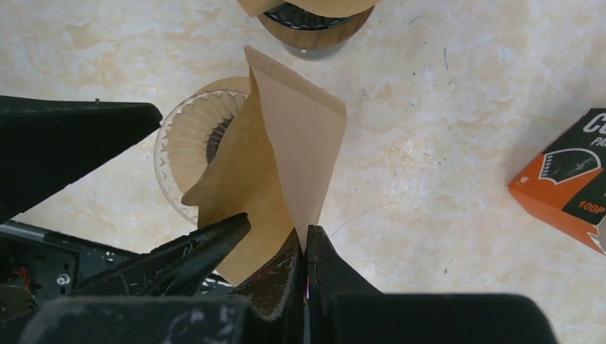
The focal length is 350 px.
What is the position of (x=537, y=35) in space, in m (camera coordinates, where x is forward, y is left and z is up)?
(0.385, -0.265, 0.154)

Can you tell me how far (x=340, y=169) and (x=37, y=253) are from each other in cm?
39.7

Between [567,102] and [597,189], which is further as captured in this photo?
[567,102]

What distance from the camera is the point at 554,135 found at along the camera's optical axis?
0.40m

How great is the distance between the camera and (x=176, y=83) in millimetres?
415

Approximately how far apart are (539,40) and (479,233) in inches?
9.22

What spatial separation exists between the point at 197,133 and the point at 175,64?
175mm

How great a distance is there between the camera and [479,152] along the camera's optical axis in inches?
16.20

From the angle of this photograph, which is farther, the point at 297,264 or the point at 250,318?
the point at 297,264

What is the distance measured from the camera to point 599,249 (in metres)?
0.30

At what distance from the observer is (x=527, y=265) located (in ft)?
1.42

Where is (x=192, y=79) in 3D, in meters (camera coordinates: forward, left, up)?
(0.413, 0.127, 0.106)

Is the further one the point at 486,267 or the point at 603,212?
the point at 486,267

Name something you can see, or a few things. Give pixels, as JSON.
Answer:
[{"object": "ribbed glass dripper", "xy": [187, 143]}, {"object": "brown paper coffee filter", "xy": [295, 147]}]

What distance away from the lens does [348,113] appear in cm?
41.0

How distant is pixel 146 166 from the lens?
0.43 m

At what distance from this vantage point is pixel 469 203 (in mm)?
423

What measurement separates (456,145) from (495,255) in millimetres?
154
